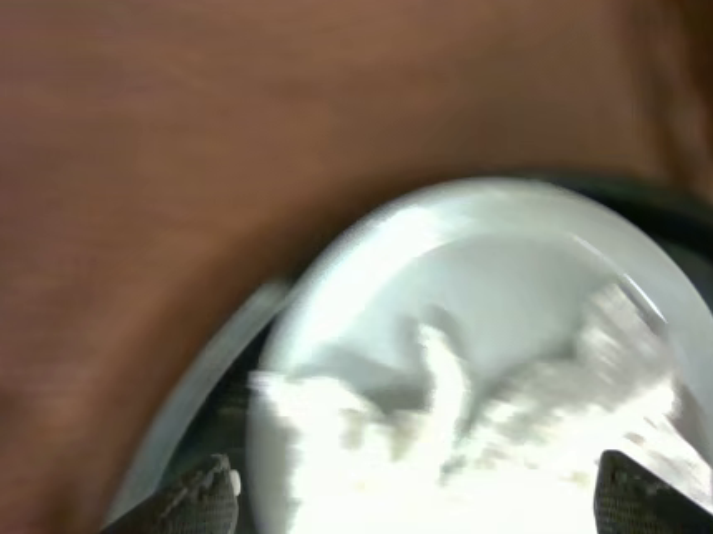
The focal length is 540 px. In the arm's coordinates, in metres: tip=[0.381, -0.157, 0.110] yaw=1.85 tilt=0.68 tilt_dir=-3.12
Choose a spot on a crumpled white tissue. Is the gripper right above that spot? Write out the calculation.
Crumpled white tissue: pixel (470, 463)
Spot straight below the gripper: (356, 439)
Error right in the image ≈ 0.043 m
Error up in the image ≈ -0.009 m
Image right, in the arm's axes = (cos(yaw), sin(yaw)) = (cos(1.85), sin(1.85)) = (-0.276, 0.961)
Image up, in the arm's axes = (-sin(yaw), cos(yaw)) = (-0.961, -0.276)
Move = error right × image right + error up × image up = 0.043 × (-0.276, 0.961) + (-0.009) × (-0.961, -0.276) = (-0.003, 0.044) m
Goal = tip + move = (0.381, -0.157) + (-0.003, 0.044) = (0.378, -0.113) m
Distance to move = √((-0.003)² + 0.044²) = 0.044 m
Lined up (within 0.02 m)? 0.044 ≥ 0.02, so no
